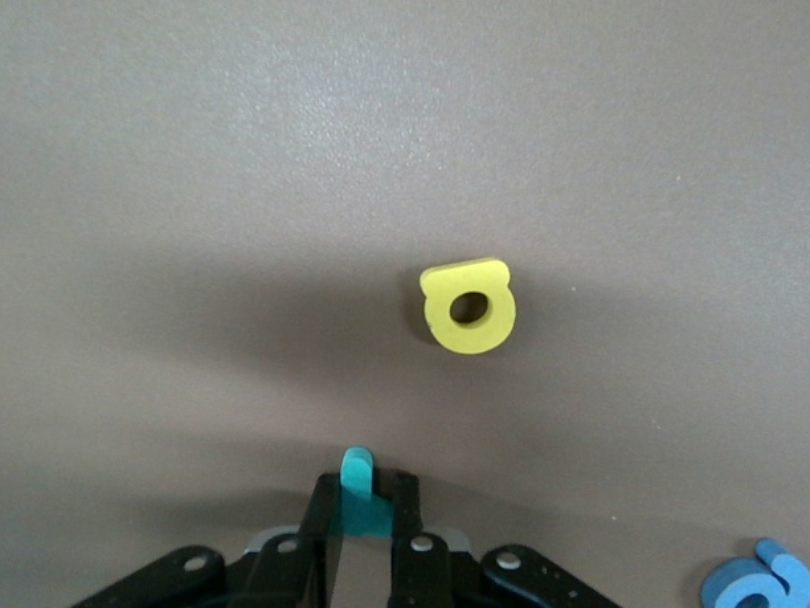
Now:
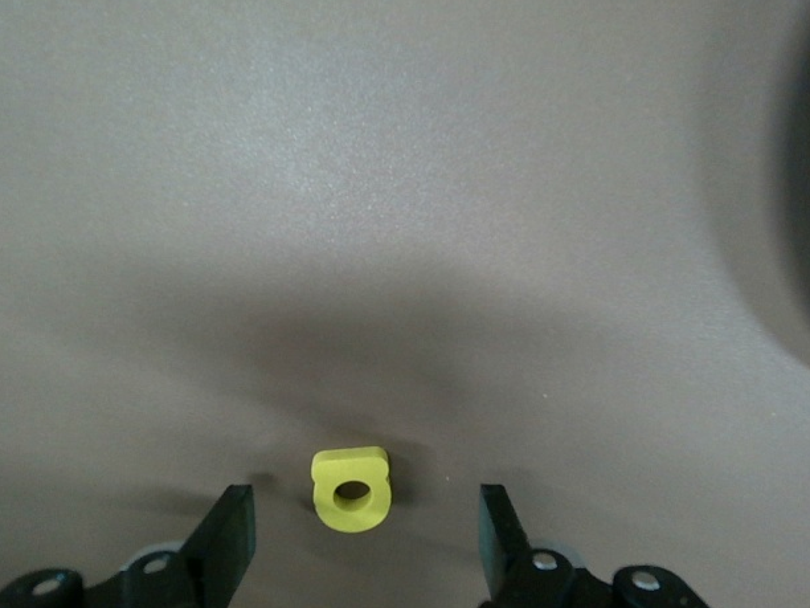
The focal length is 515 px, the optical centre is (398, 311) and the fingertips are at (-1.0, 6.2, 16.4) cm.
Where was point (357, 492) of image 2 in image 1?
[476, 312]
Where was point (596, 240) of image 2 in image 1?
out of view
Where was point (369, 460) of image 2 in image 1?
[486, 266]
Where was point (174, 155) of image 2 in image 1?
out of view
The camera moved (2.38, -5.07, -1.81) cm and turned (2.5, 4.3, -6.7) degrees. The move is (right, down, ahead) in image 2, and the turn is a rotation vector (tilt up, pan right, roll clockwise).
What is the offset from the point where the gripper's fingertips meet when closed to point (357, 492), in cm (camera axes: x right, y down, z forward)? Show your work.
In image 1: (476, 312)
Lens distortion: small
Corrected for the turn = (476, 312) rotated by (-2.5, -4.3, 6.7) degrees = (435, 341)
Shift in y = 341 - 492 = -151 px
Pixels from centre = 341 - 311 = 30 px
Depth = (focal length · move down - pixels from centre · move ahead) / shift = (515 · (-5.07) - 30 · (-1.81)) / (-151) = (-2611.05 - (-54.3)) / (-151) = -2556.75 / (-151) = 16.9 cm
Right of the camera = (x - centre x) · depth / focal length = (357 - 398) · 16.9 / 515 = -1.3 cm
Down from the camera = (y - centre y) · depth / focal length = (492 - 311) · 16.9 / 515 = 5.9 cm
Offset = (right, down, depth) - fingertips = (-1.3, 5.9, 16.9) - (-1.0, 6.2, 16.4) = (-0.3, -0.3, 0.5) cm
Would closing now pinch that exact spot? maybe
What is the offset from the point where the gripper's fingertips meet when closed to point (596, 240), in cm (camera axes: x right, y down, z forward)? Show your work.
In image 1: out of view, so can't triangulate
Depth ≈ 16.3 cm
Right of the camera = (x - centre x) · depth / focal length = (596 - 398) · 16.3 / 515 = 6.3 cm
Down from the camera = (y - centre y) · depth / focal length = (240 - 311) · 16.3 / 515 = -2.2 cm
Offset = (right, down, depth) - fingertips = (6.3, -2.2, 16.3) - (-1.0, 6.2, 16.4) = (7.3, -8.4, -0.1) cm
Would closing now pinch that exact spot? no
